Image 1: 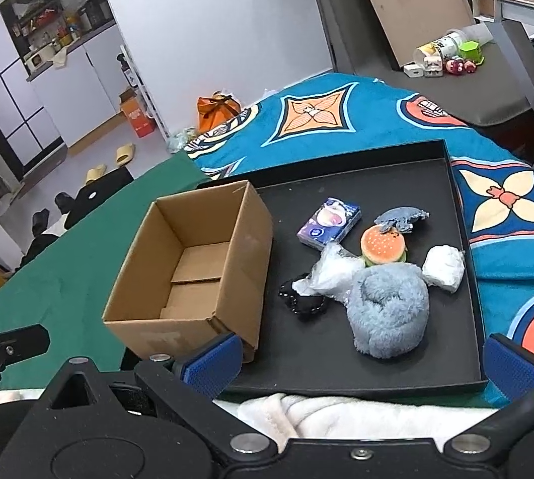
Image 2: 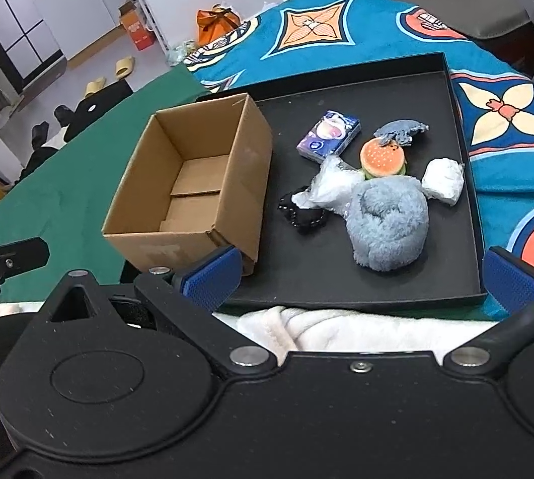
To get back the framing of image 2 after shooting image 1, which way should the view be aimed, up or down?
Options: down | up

down

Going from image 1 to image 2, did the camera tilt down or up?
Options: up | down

down

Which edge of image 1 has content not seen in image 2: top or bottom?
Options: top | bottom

top

